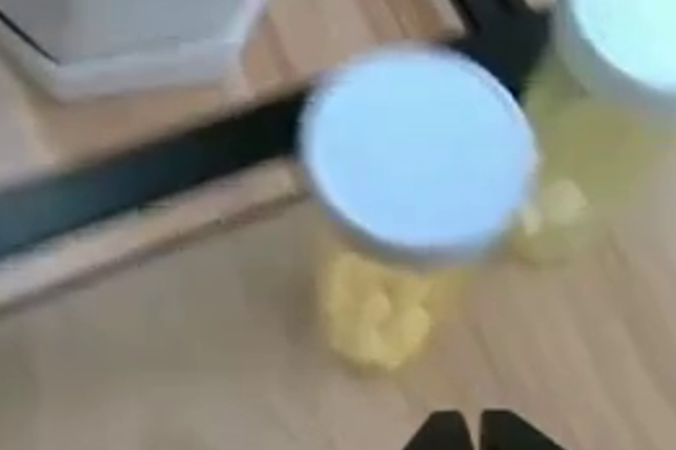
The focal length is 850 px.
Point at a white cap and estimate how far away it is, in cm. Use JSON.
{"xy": [419, 152], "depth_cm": 9.8}
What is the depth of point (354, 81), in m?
0.100
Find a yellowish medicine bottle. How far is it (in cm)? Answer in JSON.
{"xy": [661, 16], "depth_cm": 10.7}
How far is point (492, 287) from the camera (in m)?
0.157
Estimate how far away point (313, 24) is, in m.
0.348
